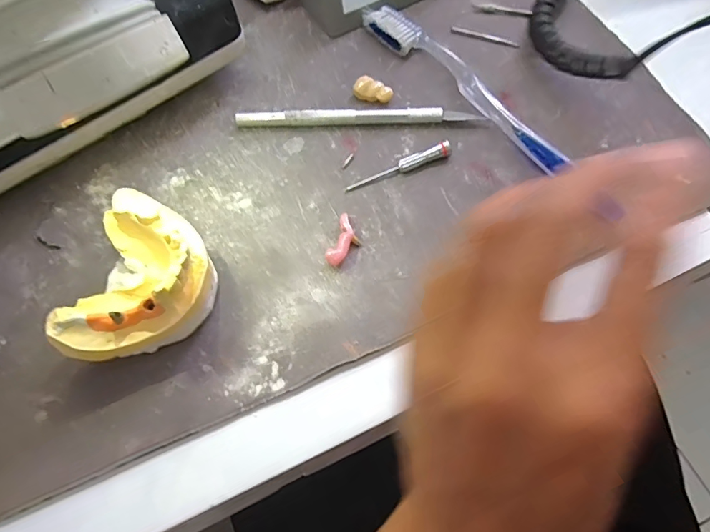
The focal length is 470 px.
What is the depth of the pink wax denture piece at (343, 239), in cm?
23.4
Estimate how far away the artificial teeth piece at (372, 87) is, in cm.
27.2
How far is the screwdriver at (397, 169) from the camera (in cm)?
25.1
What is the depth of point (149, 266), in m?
0.188
